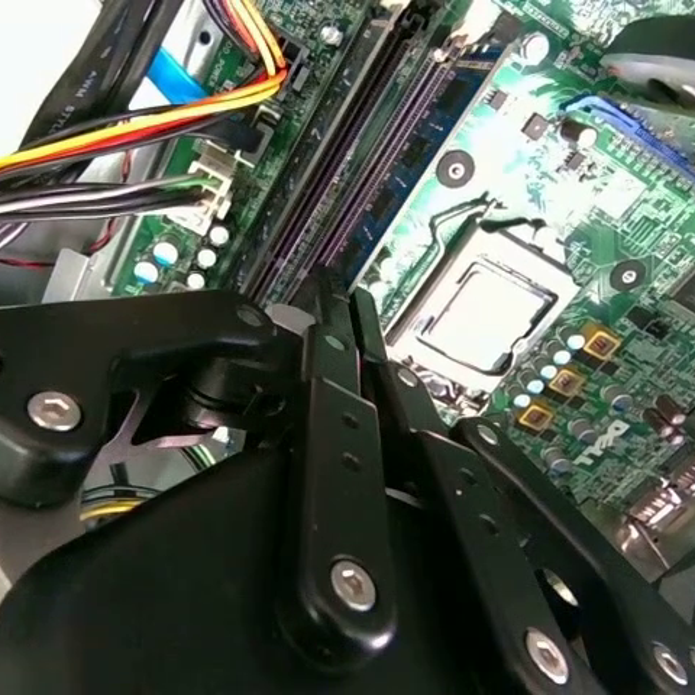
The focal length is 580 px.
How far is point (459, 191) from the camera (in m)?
0.18
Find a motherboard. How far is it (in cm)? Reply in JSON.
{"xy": [543, 217], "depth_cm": 18.6}
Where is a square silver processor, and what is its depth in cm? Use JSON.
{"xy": [488, 300], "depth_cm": 19.6}
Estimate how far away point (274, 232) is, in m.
0.17
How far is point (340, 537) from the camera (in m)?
0.07
